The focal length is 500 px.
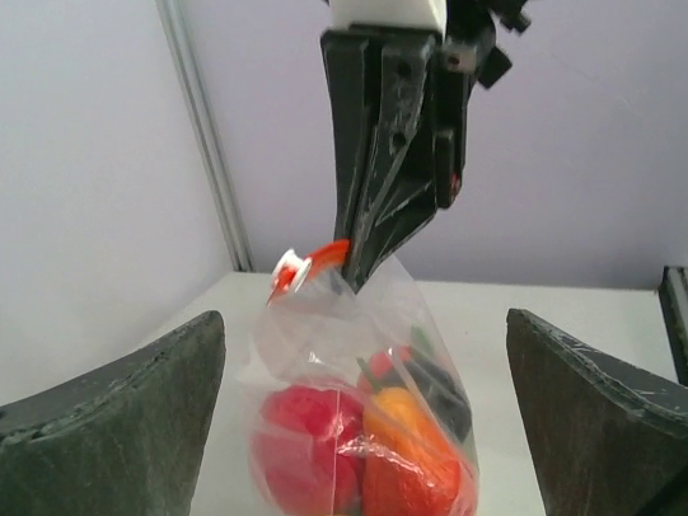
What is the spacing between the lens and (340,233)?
255 millimetres

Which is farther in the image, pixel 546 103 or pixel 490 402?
pixel 546 103

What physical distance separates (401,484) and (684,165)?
618mm

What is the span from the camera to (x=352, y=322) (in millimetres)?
259

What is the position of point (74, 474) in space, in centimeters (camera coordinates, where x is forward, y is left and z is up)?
(7.7, 4.1, -3.3)

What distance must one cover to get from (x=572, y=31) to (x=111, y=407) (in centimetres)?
68.1

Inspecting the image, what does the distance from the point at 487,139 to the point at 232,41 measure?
435mm

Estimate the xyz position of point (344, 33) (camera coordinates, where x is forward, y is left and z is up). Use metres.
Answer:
(0.240, 0.000, 0.109)

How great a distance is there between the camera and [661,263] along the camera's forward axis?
2.225ft

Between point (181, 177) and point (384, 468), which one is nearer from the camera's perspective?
point (384, 468)

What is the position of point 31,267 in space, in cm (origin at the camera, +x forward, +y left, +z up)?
(62.3, 38.2, -1.2)

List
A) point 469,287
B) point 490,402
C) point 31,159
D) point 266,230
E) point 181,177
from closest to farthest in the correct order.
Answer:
point 490,402, point 31,159, point 469,287, point 181,177, point 266,230

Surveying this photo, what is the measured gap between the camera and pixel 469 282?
32.02 inches

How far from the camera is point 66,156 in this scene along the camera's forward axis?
0.664 meters

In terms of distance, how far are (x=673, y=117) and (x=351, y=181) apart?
552 mm

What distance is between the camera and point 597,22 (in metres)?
0.584

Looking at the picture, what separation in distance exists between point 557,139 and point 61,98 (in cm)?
65.9

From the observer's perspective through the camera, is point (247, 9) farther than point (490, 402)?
Yes

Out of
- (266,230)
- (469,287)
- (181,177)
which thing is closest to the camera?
(469,287)

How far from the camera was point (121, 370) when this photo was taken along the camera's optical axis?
0.334ft

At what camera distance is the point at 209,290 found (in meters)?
0.882

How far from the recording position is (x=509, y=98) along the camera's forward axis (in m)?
0.665

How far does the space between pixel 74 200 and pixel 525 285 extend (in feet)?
2.184
